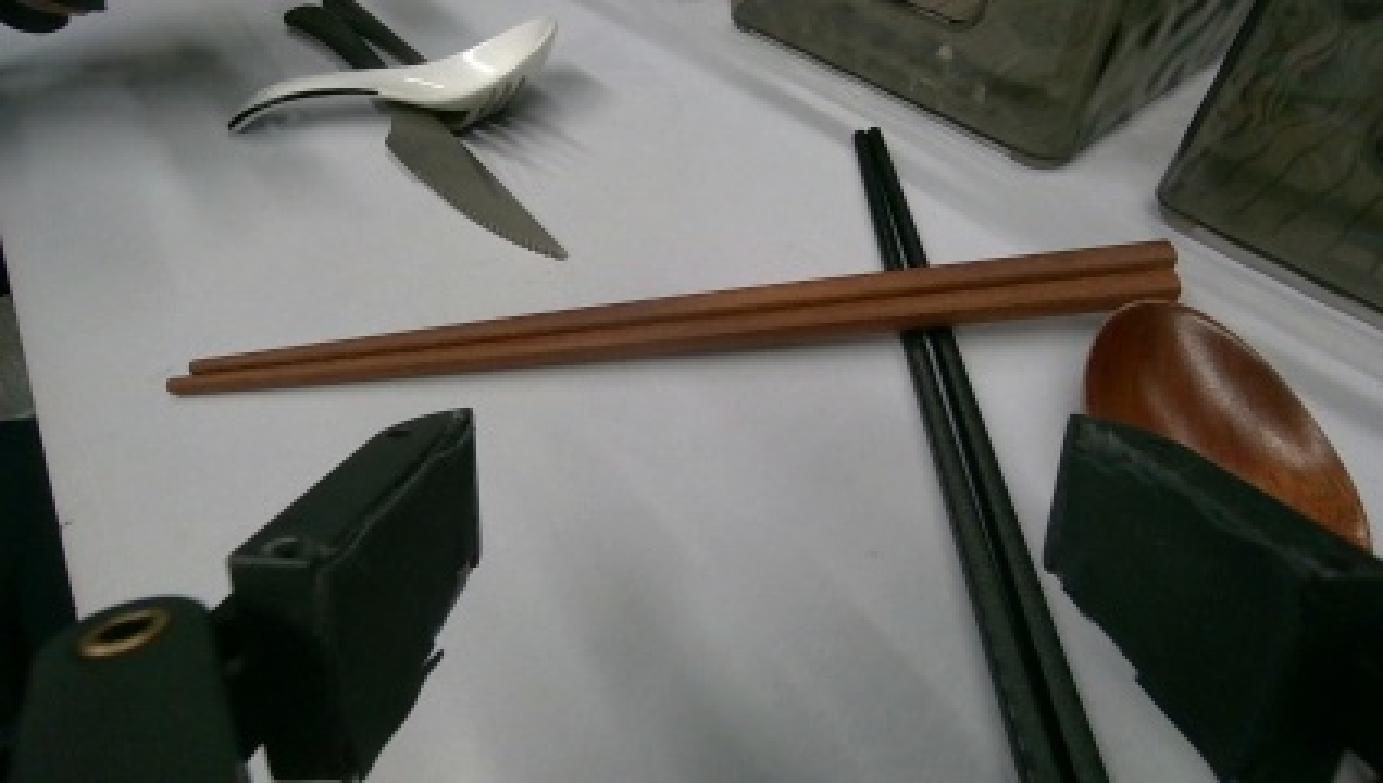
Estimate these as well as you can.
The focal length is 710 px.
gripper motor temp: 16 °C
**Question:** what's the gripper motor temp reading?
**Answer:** 16 °C

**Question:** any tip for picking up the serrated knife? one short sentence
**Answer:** Lift the white spoon off it first, then grip the knife by its dark handle.

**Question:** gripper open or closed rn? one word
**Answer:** Open

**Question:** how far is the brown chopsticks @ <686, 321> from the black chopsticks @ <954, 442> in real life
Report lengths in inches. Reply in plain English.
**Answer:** Roughly 2.7 inches.

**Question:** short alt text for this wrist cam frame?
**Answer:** Assorted utensils on a white table

